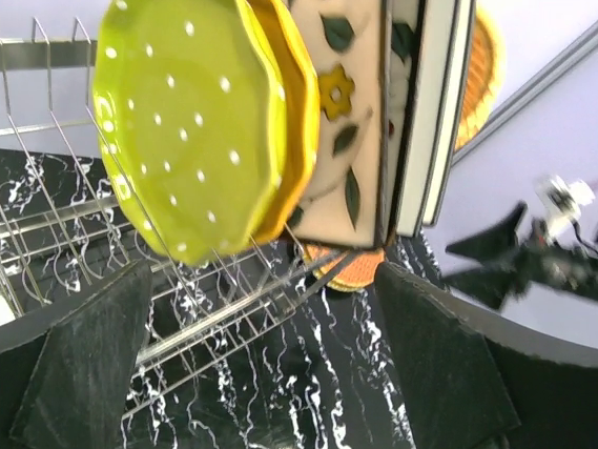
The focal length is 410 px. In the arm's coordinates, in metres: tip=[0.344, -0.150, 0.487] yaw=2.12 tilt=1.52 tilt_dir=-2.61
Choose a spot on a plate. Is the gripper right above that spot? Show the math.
Plate: at (189, 90)
Where the gripper would land: (99, 445)
Gap right in the picture ≈ -0.034 m (measured parallel to the ground, though from here the point appears right of the landing spot)
Gap up in the picture ≈ 0.148 m
Picture right, in the arm's axes = (cos(yaw), sin(yaw)) = (cos(2.12), sin(2.12)) = (-0.522, 0.853)
Picture up, in the arm's axes = (-sin(yaw), cos(yaw)) = (-0.853, -0.522)
Move = gap right * picture right + gap up * picture up = -0.034 * (-0.522, 0.853) + 0.148 * (-0.853, -0.522) = (-0.108, -0.106) m
New position = tip + move = (0.344, -0.150) + (-0.108, -0.106) = (0.236, -0.256) m
Length of the move = sqrt((-0.108)^2 + (-0.106)^2) = 0.151 m
Lined up (within 0.02 m)? 0.151 >= 0.02, so no
